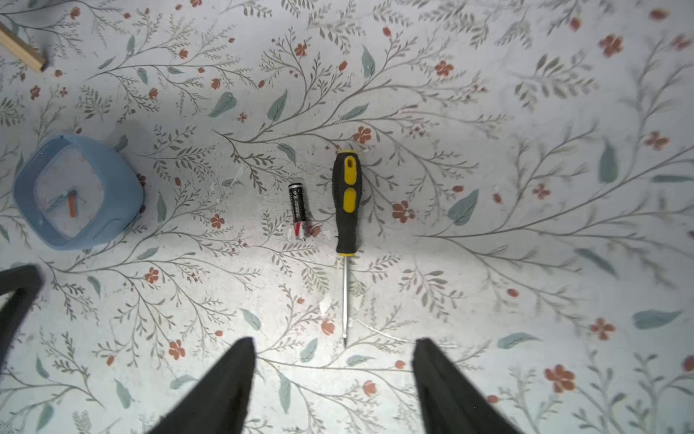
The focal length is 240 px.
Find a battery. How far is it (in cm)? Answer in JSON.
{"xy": [299, 211], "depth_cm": 21.7}
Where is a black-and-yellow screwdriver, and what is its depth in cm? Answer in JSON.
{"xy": [347, 203], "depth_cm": 20.0}
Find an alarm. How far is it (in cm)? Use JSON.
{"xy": [77, 192], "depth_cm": 27.6}
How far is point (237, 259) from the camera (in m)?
0.237
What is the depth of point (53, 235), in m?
0.268
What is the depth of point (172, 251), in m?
0.249
